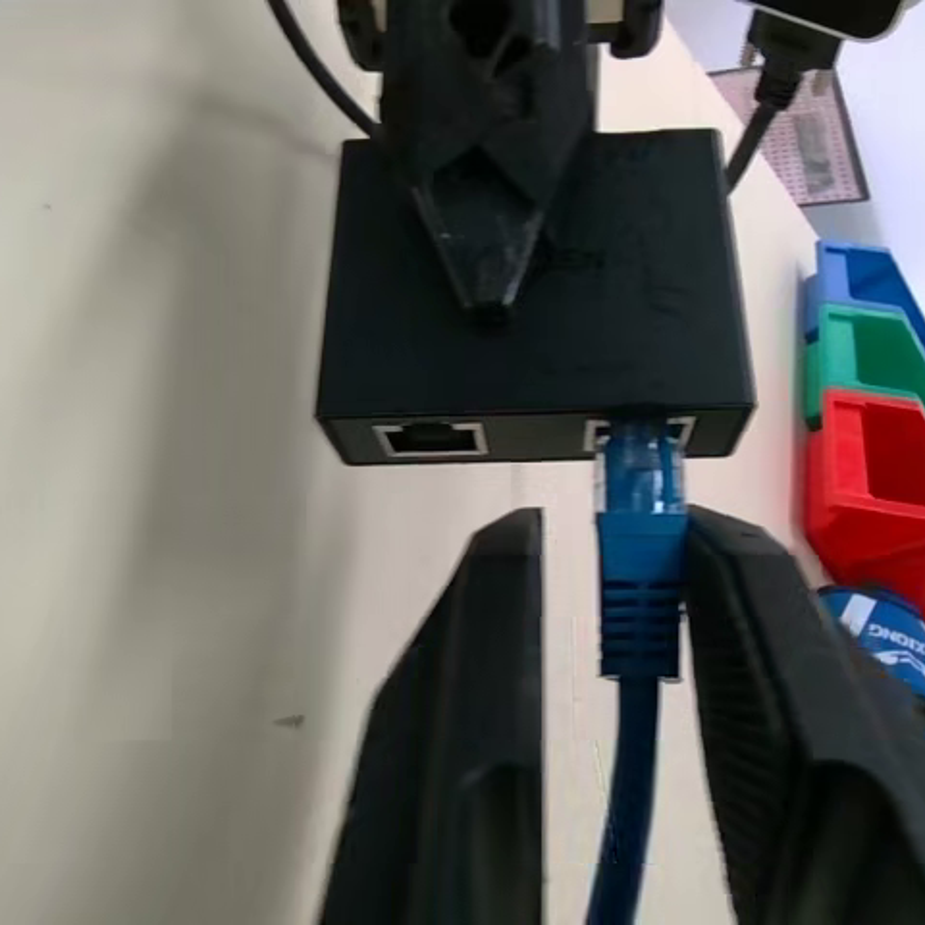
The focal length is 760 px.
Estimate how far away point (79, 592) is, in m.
0.155
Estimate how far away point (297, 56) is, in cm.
25.5
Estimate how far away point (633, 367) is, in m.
0.106
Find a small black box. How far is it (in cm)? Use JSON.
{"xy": [625, 326], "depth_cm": 10.9}
